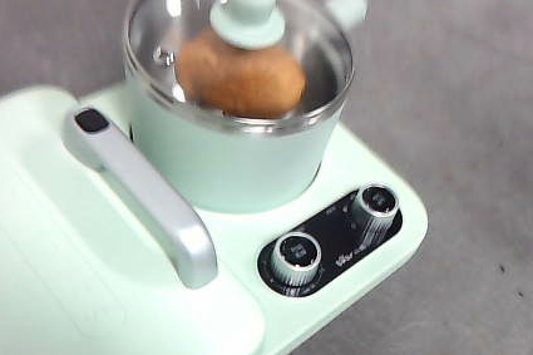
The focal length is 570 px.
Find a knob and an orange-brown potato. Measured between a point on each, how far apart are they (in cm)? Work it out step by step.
Knob: at (295, 251), depth ≈ 39.9 cm
Orange-brown potato: at (260, 84), depth ≈ 38.9 cm
Difference across the image ≈ 11.7 cm
Depth difference = 39.9 - 38.9 = 1.0 cm
Total distance = sqrt(difference across the image^2 + depth difference^2) = sqrt(11.7^2 + 1.0^2) = 11.7 cm
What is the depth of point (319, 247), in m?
0.397
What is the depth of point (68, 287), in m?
0.333
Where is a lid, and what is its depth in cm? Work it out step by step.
Location: (189, 0)
Edges: (125, 35), (352, 58)
Apparent span = sqrt((352 - 125)^2 + (58 - 35)^2) = 228 px
Physical span ≈ 15.5 cm
Distance = focal length * physical span / apparent span = 570 * 15.5 / 228 = 38.8 cm
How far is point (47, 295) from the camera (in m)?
0.328
